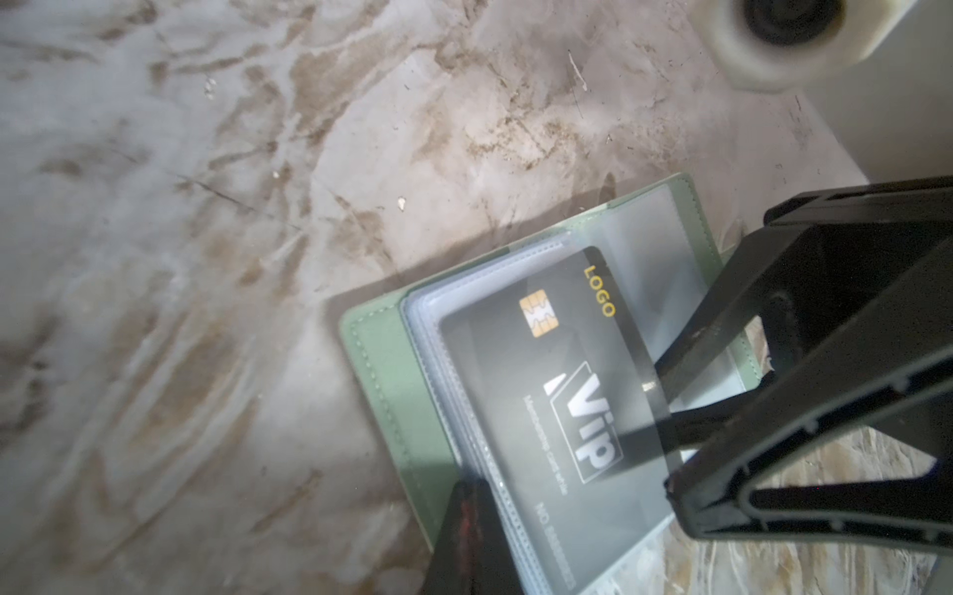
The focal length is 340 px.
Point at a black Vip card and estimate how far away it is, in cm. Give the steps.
Pixel: (547, 350)
Edges: (517, 282), (632, 546)
Apparent size = √((632 - 517)² + (546 - 282)²) = 288 px
Actual size ≈ 8.2 cm
Depth = focal length · actual size / apparent size = 340 · 8.2 / 288 = 9.7 cm
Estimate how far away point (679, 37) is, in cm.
19.3
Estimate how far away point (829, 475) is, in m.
0.174
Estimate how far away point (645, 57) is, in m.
0.177
